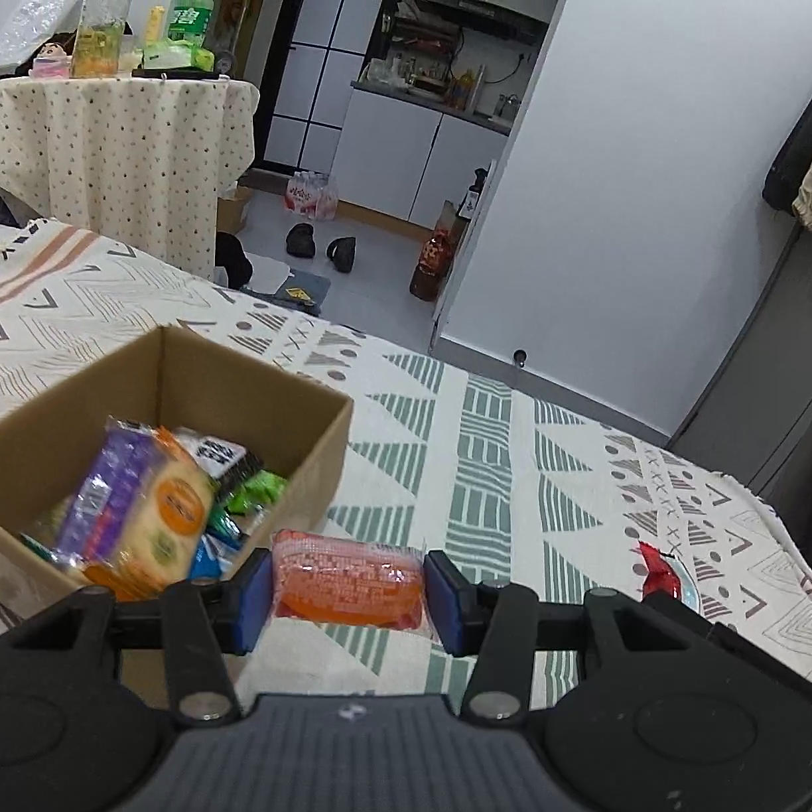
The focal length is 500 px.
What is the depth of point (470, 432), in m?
0.482
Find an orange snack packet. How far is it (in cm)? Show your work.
Location: (347, 586)
Opposite edges: (342, 624), (354, 541)
Span in pixels = √((354 − 342)² + (624 − 541)²) = 84 px
Actual span ≈ 2.4 cm
Distance from the camera = focal length × actual span / span in pixels = 500 × 2.4 / 84 = 14.3 cm
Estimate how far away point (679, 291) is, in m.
1.183
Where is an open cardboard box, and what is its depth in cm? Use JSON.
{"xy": [320, 458], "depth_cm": 25.9}
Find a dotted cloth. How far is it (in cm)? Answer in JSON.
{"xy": [111, 153], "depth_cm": 60.6}
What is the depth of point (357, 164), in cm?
228.8
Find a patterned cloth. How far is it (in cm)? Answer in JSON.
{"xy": [489, 452], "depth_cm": 46.2}
